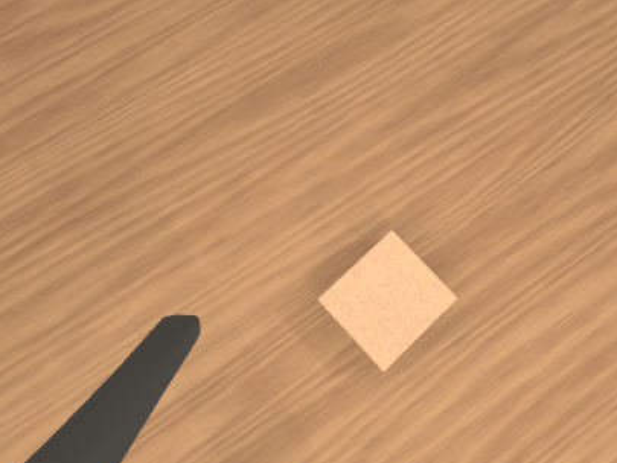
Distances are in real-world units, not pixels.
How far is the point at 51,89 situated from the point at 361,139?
284 millimetres

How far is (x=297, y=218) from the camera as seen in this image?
1.328ft

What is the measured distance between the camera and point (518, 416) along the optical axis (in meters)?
0.357

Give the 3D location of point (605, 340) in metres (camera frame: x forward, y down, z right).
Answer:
(0.359, 0.089, 0.244)

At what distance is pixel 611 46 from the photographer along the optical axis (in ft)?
1.313

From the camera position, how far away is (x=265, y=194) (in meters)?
0.412

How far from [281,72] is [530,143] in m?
0.235

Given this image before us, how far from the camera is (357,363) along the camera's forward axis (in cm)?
37.9

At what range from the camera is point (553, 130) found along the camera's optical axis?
0.393 metres

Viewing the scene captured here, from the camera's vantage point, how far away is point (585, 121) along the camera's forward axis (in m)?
0.391

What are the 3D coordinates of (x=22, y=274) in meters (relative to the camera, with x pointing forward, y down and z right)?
(0.422, 0.035, -0.234)

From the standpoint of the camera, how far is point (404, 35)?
0.424m
